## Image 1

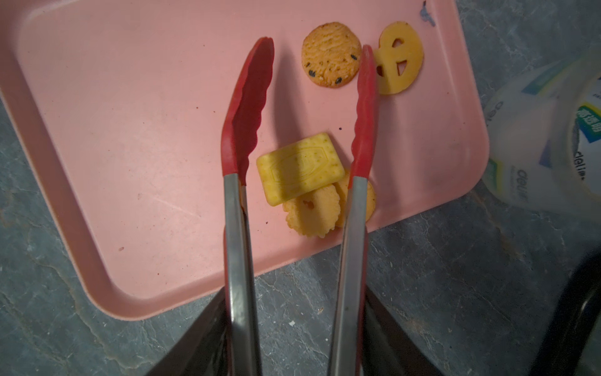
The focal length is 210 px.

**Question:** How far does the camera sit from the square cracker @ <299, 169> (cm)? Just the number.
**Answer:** 14.2

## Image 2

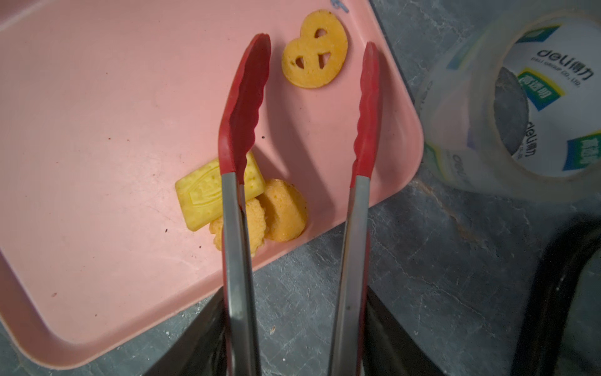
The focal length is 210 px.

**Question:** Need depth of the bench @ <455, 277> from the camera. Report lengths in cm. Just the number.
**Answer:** 16.5

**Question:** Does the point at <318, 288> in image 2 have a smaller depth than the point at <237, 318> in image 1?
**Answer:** No

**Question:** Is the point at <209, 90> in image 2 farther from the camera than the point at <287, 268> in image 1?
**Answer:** No

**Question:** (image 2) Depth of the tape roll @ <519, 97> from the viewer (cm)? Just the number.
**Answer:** 15.6

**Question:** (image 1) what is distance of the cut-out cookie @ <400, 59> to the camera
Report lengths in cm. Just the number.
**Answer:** 15.0

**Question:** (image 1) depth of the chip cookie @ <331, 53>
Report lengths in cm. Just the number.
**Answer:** 14.6

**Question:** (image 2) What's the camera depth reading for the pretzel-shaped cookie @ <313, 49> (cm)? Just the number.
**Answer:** 13.9

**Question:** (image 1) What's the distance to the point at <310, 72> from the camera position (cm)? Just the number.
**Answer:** 14.9

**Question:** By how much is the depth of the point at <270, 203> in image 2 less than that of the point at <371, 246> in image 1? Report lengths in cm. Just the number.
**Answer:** 3.1

